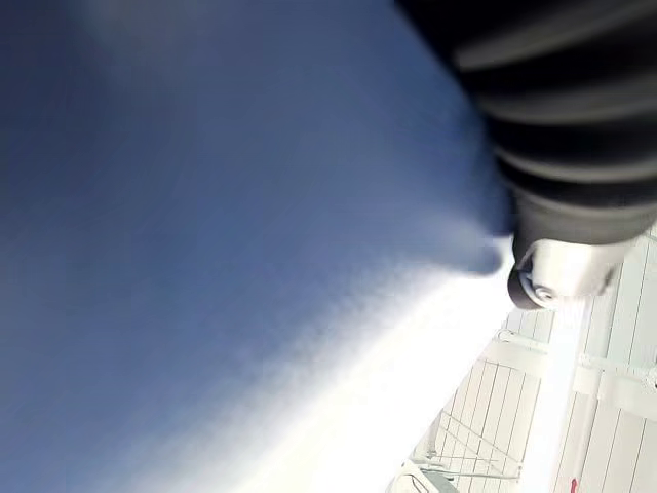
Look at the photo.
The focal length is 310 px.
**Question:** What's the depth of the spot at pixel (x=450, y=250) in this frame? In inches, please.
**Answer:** Approximately 3.2 in.

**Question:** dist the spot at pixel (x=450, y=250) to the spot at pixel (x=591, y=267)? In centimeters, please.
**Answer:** Approximately 3.6 cm.

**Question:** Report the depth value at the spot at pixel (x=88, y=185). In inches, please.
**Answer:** Approximately 1.4 in.

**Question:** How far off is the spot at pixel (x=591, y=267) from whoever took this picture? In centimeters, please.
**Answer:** Approximately 8.0 cm.

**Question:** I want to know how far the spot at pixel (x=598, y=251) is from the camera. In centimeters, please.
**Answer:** Approximately 7.6 cm.

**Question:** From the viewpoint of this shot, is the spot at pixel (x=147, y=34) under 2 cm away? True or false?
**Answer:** False.

